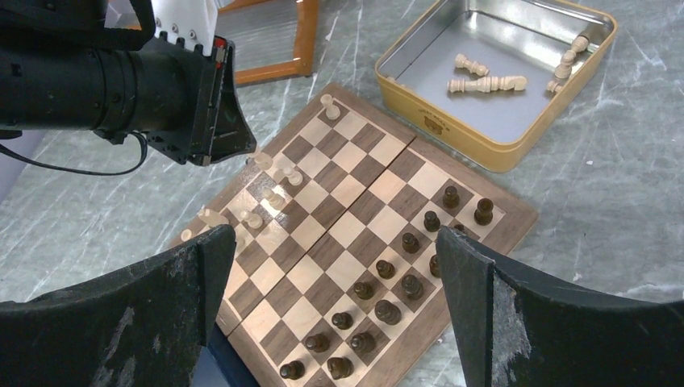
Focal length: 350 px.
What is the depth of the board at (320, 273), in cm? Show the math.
Real size ≈ 28.7 cm
Endpoints: (245, 362), (430, 144)
Apparent size = √((430 - 245)² + (362 - 144)²) = 286 px
Depth = focal length · real size / apparent size = 350 · 28.7 / 286 = 35.1 cm
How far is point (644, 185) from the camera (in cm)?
32.3
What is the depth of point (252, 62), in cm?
53.0
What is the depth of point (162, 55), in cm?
24.3
